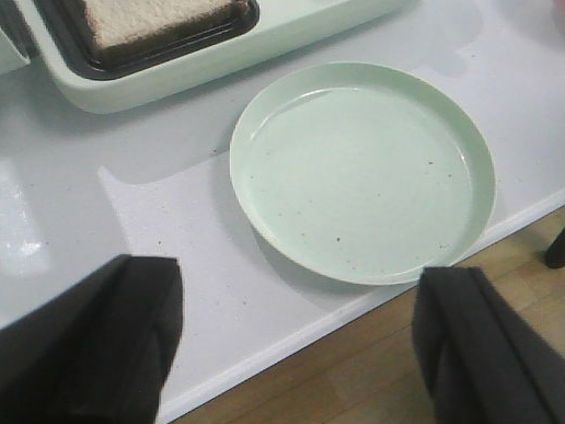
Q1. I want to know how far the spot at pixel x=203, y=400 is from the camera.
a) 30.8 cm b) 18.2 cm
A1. a)

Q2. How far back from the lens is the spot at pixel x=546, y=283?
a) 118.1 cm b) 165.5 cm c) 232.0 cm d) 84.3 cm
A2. a)

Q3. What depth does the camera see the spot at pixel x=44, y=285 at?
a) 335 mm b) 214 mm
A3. a)

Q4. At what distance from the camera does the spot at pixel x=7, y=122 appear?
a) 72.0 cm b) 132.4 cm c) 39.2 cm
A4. c)

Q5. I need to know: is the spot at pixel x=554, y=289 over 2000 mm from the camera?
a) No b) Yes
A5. a)

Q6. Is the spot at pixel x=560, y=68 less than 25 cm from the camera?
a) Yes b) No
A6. b)

